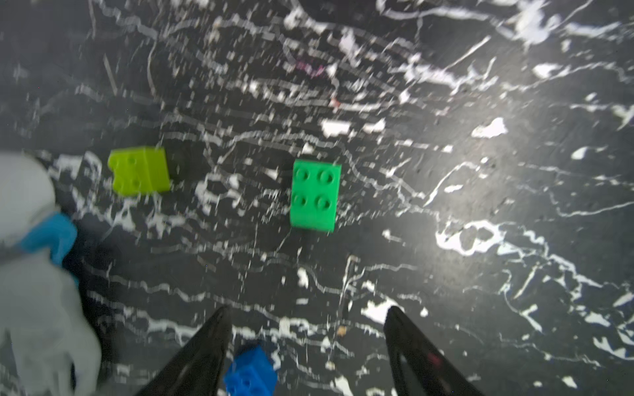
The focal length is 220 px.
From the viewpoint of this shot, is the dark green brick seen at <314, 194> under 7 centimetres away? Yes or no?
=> no
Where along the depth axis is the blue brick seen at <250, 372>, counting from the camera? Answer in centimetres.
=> 18.0 centimetres
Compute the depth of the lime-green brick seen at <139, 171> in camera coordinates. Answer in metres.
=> 0.167 metres
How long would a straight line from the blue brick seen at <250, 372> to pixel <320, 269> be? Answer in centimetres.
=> 9.7 centimetres
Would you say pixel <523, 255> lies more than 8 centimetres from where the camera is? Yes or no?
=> yes
